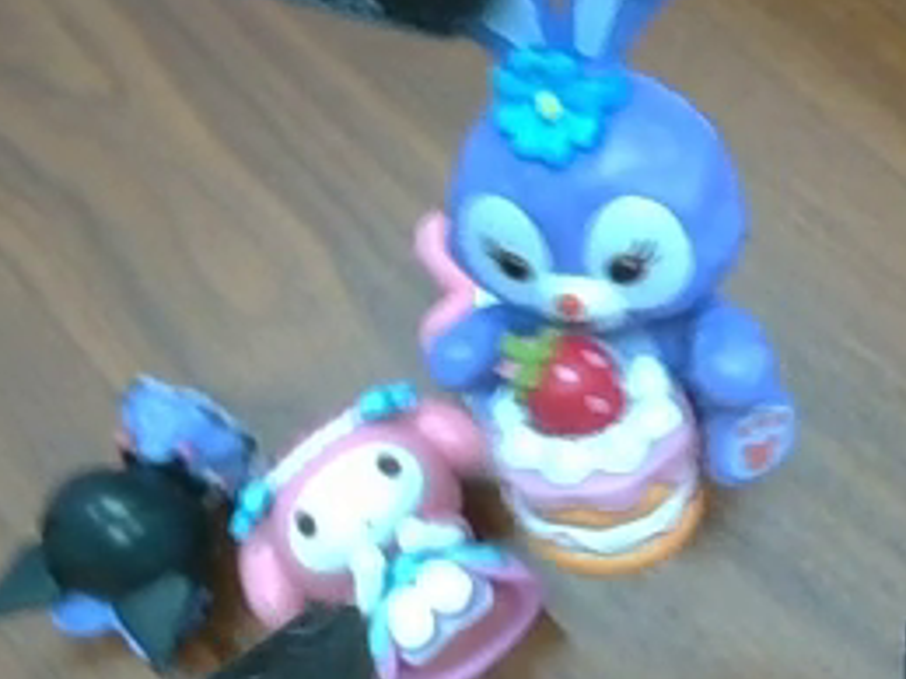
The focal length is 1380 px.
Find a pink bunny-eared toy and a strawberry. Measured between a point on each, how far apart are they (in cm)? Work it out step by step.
Pink bunny-eared toy: at (358, 526), depth ≈ 26.7 cm
Strawberry: at (568, 379), depth ≈ 16.4 cm
Difference in the image plane ≈ 5.1 cm
Depth difference = 26.7 - 16.4 = 10.3 cm
Straight-line distance = √(difference in the image plane² + depth difference²) = √(5.1² + 10.3²) = 11.5 cm
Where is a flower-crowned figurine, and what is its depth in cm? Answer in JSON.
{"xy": [585, 239], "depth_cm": 15.9}
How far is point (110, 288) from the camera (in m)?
0.341
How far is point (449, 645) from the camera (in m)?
0.271
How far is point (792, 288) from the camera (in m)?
0.314
